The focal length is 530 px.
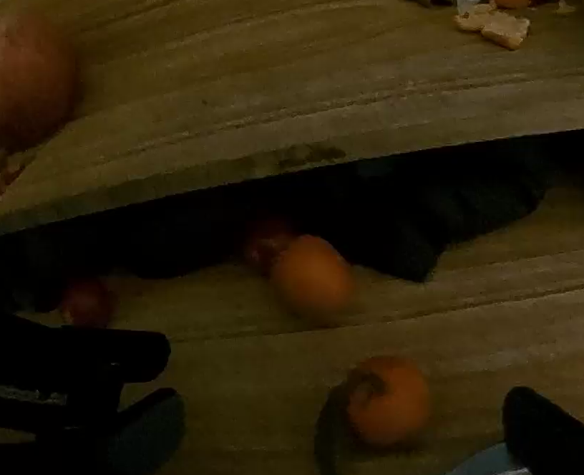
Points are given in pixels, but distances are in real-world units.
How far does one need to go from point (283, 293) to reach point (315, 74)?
0.084 metres

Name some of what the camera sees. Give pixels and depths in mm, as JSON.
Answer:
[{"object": "leafy tangerine", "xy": [390, 399], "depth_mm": 154}]

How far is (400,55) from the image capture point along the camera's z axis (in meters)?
0.194

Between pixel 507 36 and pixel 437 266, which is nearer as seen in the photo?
pixel 507 36

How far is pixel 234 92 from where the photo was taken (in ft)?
0.685

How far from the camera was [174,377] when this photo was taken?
21.1cm

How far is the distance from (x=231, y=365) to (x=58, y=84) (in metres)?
0.148

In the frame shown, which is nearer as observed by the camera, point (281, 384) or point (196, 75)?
point (281, 384)

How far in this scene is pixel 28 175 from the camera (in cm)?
22.2

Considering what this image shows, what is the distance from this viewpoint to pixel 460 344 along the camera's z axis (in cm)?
18.3

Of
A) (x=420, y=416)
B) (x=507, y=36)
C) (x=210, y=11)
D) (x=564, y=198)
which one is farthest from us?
(x=210, y=11)

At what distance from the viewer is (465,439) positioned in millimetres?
160

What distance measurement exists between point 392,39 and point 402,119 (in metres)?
0.050

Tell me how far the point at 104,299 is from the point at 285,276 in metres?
0.095

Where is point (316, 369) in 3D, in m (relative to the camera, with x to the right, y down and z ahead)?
(0.009, 0.049, 0.194)

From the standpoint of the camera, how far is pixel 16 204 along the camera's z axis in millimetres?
211

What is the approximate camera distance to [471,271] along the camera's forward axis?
0.201 metres

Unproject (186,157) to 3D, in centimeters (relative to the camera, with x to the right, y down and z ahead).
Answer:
(-3.9, -2.9, 19.2)
